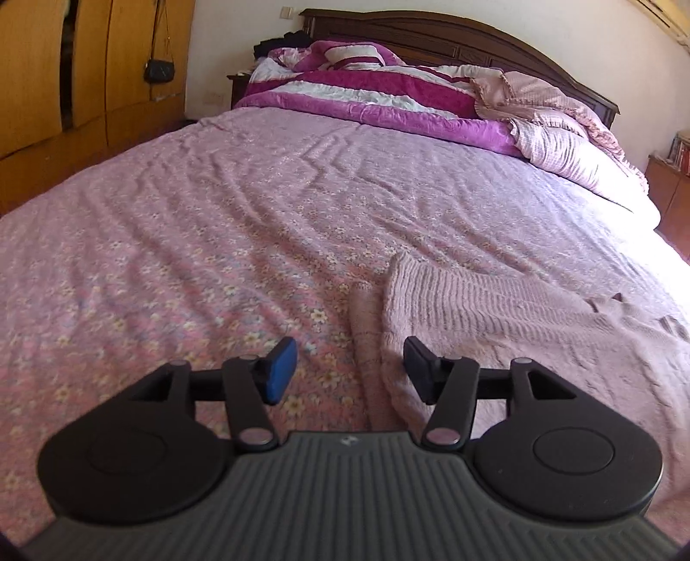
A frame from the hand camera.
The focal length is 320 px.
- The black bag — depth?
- In camera coordinates, the black bag has a depth of 160.2 centimeters.
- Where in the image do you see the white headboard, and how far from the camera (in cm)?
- No white headboard in view, so I can't say.
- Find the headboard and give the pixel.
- (453, 39)
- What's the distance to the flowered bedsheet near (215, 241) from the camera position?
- The depth of the flowered bedsheet near (215, 241) is 28.5 centimeters.
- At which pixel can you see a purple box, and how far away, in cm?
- There isn't a purple box in this view.
